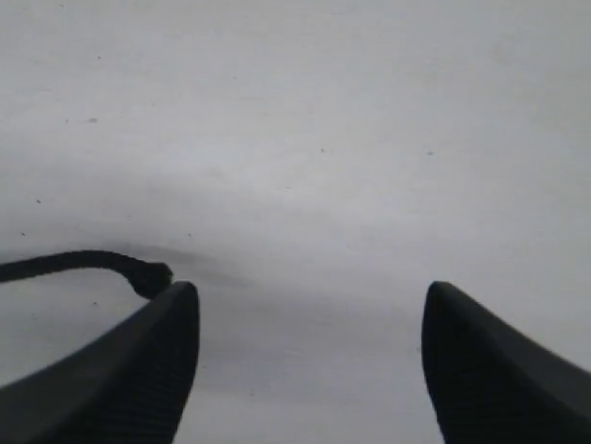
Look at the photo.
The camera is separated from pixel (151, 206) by 23 cm.
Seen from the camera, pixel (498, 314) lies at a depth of 30 cm.
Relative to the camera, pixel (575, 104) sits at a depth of 30 cm.
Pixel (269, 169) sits 25 cm from the camera.
